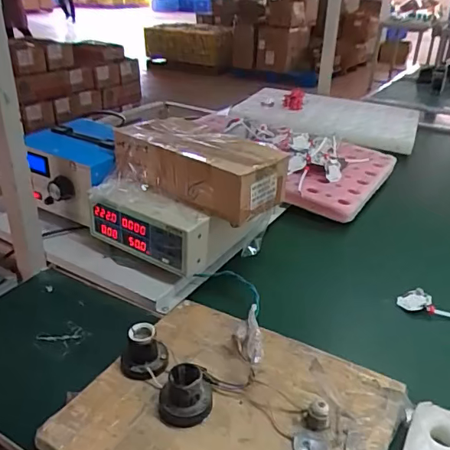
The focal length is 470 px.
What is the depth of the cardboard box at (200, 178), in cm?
77.6
